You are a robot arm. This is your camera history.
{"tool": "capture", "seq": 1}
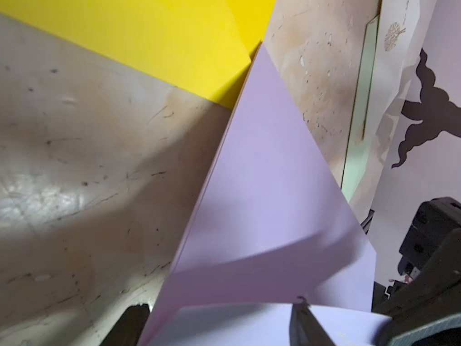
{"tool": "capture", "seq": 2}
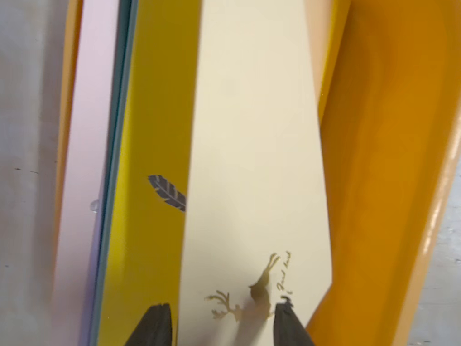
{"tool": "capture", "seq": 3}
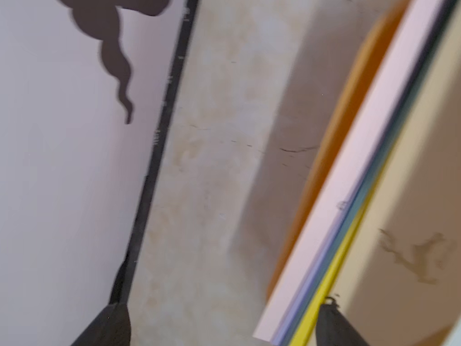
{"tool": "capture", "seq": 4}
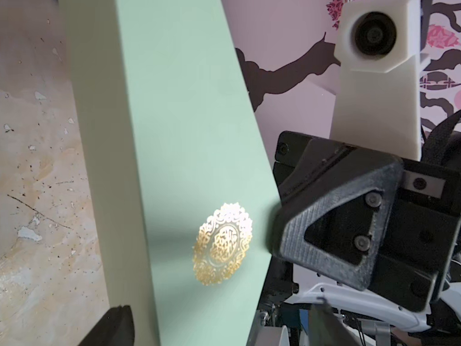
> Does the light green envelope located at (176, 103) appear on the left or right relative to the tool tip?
left
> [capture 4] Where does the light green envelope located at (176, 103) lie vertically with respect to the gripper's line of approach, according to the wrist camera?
0.062m up
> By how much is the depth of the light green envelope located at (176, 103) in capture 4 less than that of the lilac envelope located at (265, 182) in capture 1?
0.047m
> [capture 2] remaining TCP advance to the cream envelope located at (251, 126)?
0.013m
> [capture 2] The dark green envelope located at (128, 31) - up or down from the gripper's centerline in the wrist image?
up
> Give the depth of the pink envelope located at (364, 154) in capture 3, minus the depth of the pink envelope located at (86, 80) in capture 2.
0.032m
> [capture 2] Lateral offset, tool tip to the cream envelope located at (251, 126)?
0.010m to the right
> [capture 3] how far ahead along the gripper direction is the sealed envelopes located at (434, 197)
0.049m
